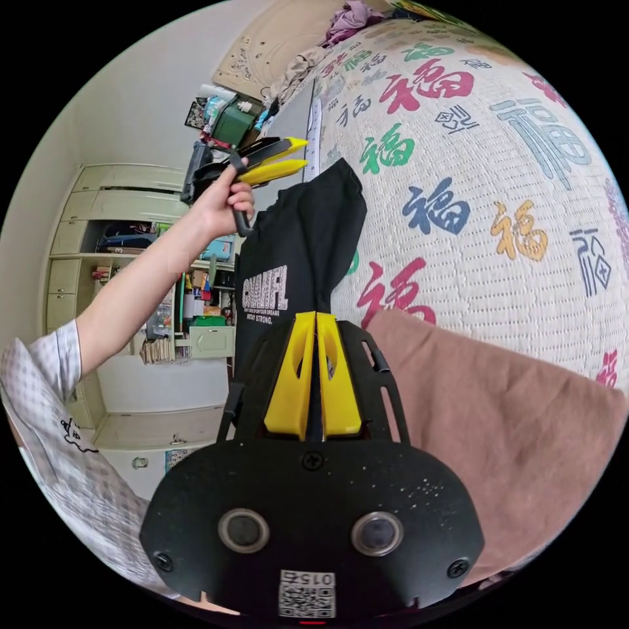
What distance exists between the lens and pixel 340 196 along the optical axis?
282mm

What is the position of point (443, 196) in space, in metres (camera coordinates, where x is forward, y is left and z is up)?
(0.155, -0.151, 0.144)

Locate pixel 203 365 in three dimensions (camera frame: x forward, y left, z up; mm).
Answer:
(2320, 1615, -670)

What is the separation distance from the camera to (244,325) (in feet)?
2.11

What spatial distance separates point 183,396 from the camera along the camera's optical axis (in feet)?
7.04

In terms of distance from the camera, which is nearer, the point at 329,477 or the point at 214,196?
the point at 329,477

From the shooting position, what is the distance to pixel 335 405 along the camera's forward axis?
65 millimetres

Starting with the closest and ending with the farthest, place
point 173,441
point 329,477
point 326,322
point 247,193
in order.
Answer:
point 329,477, point 326,322, point 247,193, point 173,441

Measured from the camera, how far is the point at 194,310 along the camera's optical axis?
2.09m

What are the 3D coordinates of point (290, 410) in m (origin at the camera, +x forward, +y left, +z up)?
(0.064, 0.009, -0.034)

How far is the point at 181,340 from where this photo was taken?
5.944 ft

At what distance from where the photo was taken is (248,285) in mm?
616

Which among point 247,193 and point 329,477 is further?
point 247,193

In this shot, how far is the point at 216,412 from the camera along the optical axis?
2394mm

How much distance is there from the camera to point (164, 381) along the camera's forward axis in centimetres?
196.5

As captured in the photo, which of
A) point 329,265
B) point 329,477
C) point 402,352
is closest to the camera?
point 329,477

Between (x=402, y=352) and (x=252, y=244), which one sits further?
(x=252, y=244)

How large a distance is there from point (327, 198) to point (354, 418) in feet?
1.20

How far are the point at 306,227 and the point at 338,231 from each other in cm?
9.8

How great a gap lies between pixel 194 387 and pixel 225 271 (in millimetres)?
1729

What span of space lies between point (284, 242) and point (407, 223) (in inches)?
11.99

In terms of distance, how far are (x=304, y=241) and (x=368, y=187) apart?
169mm

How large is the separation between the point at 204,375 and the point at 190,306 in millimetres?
1035
